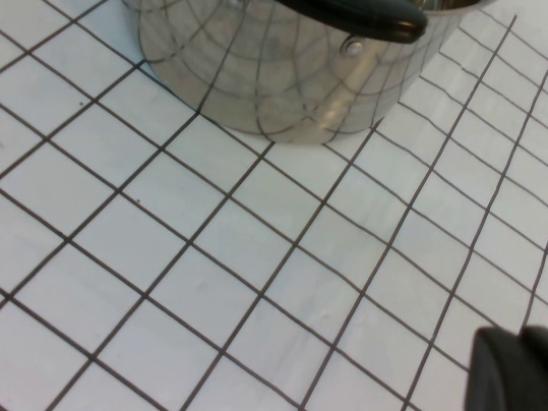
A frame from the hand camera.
Input: In three-dimensional space, how far apart are the pot at pixel (x=283, y=40) and pixel (x=47, y=333)? In centimeters, please. Answer in JSON.
Output: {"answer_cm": 17.9}
Input: How far from the camera would you say the pot at pixel (x=283, y=40) is? In centimeters, please. Answer in JSON.
Output: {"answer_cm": 30.3}
Input: What is the distance between the camera and pixel (x=153, y=144)? In centimeters, please. Answer in JSON.
Output: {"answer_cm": 36.0}
Input: Which is the closer of the two, pixel (x=47, y=333) or pixel (x=423, y=100)? Answer in JSON.
Output: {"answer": "pixel (x=47, y=333)"}
Input: depth from camera for pixel (x=191, y=128)
In centimeters, please. Answer in JSON.
Output: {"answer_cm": 37.5}
